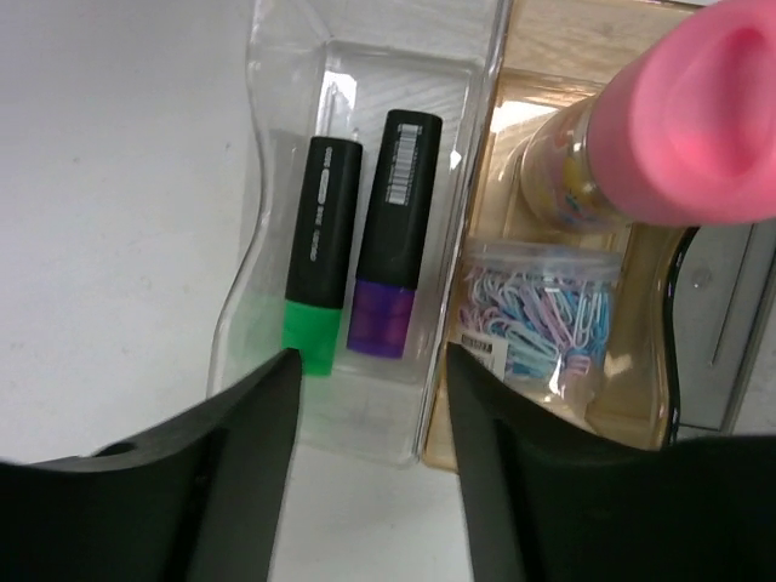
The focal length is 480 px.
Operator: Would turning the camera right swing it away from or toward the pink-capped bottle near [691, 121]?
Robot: Toward
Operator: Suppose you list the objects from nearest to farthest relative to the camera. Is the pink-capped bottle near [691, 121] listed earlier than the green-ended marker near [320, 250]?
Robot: Yes
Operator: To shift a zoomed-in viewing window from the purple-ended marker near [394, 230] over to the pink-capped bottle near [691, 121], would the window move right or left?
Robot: Right
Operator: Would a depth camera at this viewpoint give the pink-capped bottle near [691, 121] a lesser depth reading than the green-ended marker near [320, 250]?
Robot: Yes
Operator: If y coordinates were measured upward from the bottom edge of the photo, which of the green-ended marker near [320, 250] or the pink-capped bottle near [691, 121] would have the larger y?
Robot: The pink-capped bottle
